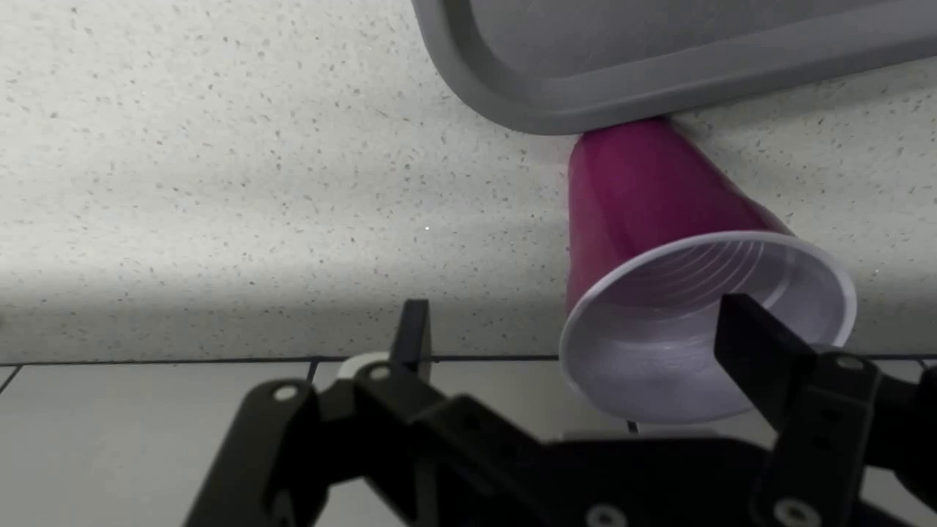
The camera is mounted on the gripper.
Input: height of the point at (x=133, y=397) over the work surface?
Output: 2.6 centimeters.
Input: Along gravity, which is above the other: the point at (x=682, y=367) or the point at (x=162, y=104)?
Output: The point at (x=682, y=367).
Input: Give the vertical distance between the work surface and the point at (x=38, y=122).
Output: 0.0 centimeters.
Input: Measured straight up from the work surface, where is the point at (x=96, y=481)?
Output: 8.1 centimeters.
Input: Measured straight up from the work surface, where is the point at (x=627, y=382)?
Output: 10.8 centimeters.
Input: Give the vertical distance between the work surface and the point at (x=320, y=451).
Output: 17.7 centimeters.
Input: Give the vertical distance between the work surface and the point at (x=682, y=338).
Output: 9.2 centimeters.
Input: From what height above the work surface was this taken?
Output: 23.6 centimeters.
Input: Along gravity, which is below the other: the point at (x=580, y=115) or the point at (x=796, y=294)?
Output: The point at (x=580, y=115).
